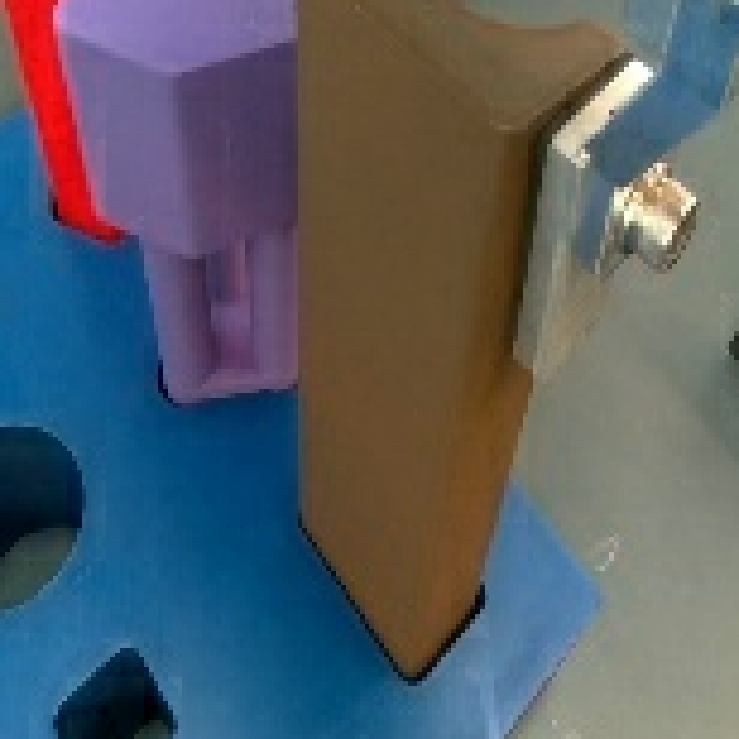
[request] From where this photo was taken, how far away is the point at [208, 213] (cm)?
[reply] 17.0
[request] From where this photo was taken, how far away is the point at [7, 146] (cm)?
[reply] 26.7
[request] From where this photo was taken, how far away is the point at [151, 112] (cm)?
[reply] 15.2
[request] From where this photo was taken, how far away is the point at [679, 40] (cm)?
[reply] 9.6
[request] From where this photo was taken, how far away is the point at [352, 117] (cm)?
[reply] 12.7
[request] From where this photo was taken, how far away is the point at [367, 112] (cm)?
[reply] 12.3
